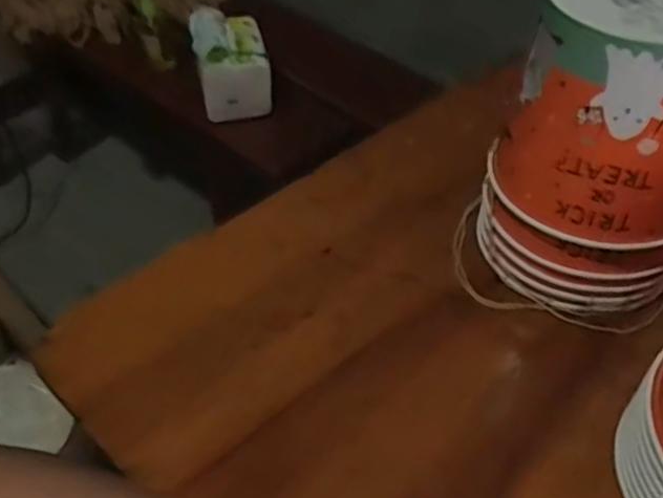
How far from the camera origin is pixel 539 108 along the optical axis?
0.425 metres

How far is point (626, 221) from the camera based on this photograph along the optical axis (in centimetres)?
42.6

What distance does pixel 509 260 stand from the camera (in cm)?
49.9

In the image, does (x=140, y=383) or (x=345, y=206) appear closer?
(x=140, y=383)

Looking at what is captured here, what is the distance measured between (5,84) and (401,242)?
127.9cm

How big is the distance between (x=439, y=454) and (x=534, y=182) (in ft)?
0.628

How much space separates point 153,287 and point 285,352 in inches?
3.96

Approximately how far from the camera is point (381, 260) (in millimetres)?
529

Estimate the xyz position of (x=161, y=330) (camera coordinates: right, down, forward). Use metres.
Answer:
(-0.113, 0.056, 0.459)

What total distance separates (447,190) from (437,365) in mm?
178

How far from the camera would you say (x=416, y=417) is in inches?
16.81

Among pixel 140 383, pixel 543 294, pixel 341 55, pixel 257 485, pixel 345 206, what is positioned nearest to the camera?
pixel 257 485

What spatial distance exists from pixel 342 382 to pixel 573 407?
0.520 ft

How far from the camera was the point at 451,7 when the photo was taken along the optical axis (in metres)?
1.307

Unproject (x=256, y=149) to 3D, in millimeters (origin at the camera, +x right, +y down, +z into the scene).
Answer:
(-114, -153, 1089)

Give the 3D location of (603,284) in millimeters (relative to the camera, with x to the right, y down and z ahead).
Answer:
(198, 26, 467)

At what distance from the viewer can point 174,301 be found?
46.9 centimetres

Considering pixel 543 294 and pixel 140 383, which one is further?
pixel 543 294

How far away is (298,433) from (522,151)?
24.0cm

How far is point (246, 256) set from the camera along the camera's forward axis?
1.665 feet

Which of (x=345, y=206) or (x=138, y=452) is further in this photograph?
(x=345, y=206)

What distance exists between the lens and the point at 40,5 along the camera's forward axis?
1.094 m

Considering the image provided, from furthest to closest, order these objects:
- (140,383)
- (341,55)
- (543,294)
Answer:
(341,55) > (543,294) > (140,383)
